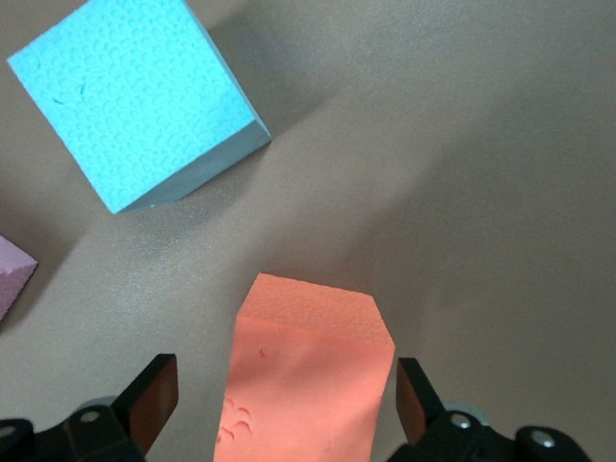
More than 10 cm between the camera and the spot at <338, 248>?
yep

i need the depth for the spot at <415, 400>
Use centimetres.
Judging by eye, the spot at <415, 400> is 12 cm from the camera.

How far is the spot at <270, 68> away from the spot at <243, 261>? Use centimetres.
From the spot at <270, 68> to the spot at <243, 261> it is 9 cm.

